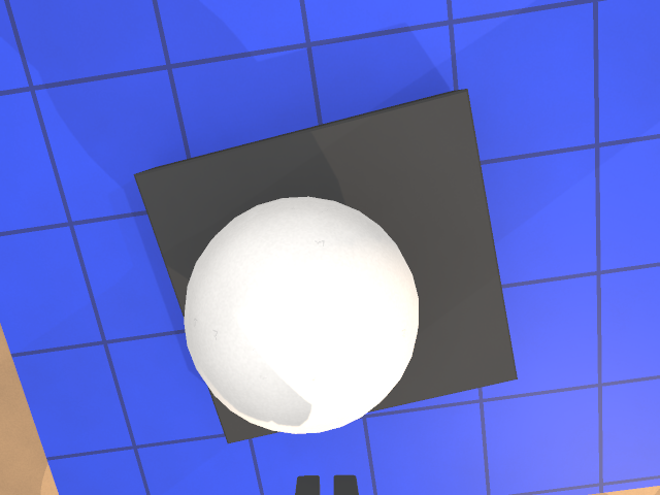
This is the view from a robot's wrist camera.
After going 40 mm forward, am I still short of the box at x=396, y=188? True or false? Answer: true
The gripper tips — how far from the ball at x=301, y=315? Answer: about 42 mm
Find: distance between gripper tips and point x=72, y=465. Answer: about 164 mm
